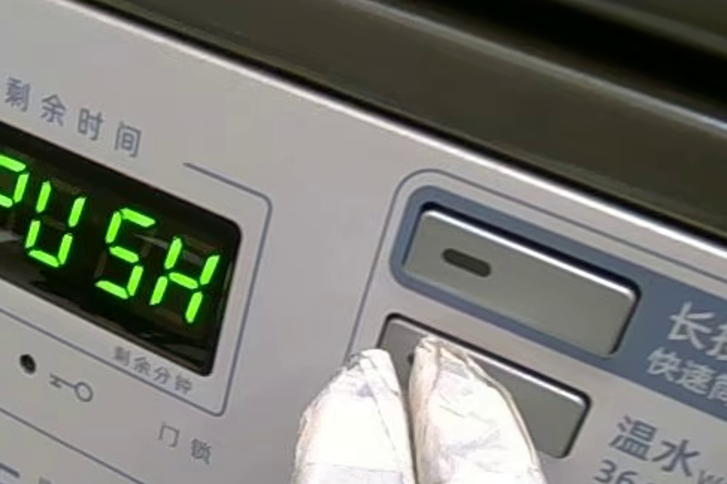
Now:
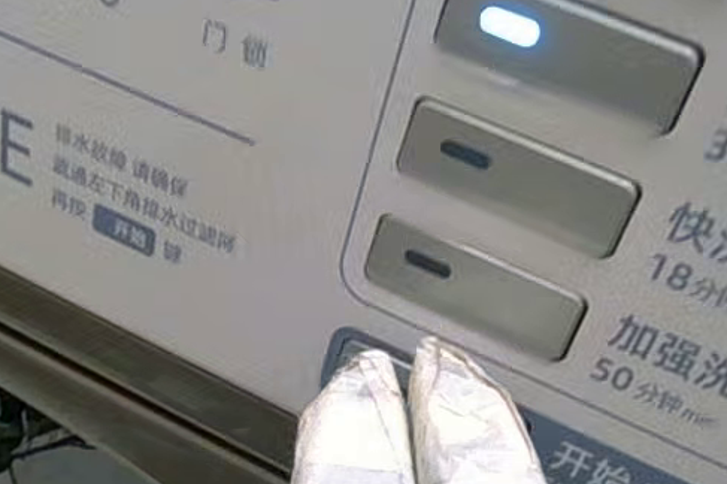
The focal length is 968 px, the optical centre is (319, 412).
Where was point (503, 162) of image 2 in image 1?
out of view
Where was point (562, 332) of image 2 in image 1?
out of view
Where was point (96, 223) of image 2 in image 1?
out of view
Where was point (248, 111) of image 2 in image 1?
out of view
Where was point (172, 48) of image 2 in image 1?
[135, 437]
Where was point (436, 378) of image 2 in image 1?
on the gripper
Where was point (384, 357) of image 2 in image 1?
out of view
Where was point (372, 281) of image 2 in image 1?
out of view
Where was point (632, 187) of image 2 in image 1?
out of view
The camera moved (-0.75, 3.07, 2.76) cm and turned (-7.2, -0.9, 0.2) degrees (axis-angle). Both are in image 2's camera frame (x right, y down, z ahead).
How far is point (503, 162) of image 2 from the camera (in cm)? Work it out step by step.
Match in image 1: out of view, so can't triangulate
Estimated depth ≈ 10.9 cm
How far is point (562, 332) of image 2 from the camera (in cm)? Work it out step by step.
Match in image 1: out of view, so can't triangulate
Estimated depth ≈ 11.7 cm
